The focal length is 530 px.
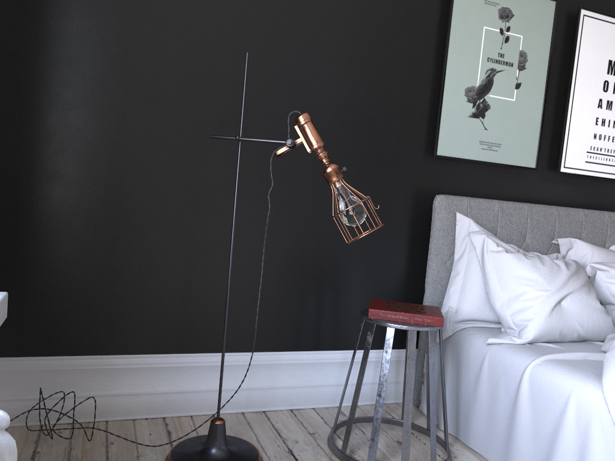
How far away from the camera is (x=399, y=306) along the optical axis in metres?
2.63

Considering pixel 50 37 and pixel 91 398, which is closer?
pixel 50 37

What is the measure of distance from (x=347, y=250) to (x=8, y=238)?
68.5 inches

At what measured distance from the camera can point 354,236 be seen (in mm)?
3103

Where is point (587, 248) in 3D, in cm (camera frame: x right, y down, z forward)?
(176, 5, 334)

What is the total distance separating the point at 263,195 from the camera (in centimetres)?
288

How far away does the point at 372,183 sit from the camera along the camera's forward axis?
122 inches

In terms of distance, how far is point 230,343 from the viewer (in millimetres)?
2909

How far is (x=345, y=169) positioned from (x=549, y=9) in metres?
2.14

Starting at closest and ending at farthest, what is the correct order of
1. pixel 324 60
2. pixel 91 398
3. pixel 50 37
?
1. pixel 50 37
2. pixel 91 398
3. pixel 324 60

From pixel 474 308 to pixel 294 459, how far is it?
1.27 meters

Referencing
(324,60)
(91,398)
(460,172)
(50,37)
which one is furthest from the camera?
(460,172)

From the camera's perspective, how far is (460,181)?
3.32m

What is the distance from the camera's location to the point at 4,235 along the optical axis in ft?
8.10

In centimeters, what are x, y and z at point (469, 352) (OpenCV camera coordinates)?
(85, 58, 278)

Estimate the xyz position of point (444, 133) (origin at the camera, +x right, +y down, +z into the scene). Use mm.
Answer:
(817, -644, 3184)

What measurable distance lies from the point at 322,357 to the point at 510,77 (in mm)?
2069

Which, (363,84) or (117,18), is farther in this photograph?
(363,84)

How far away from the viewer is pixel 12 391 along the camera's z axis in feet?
8.31

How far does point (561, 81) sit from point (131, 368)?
3.19 meters

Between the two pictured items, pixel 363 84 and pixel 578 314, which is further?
pixel 363 84

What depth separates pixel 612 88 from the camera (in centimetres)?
361

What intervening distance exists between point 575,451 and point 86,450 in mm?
2081
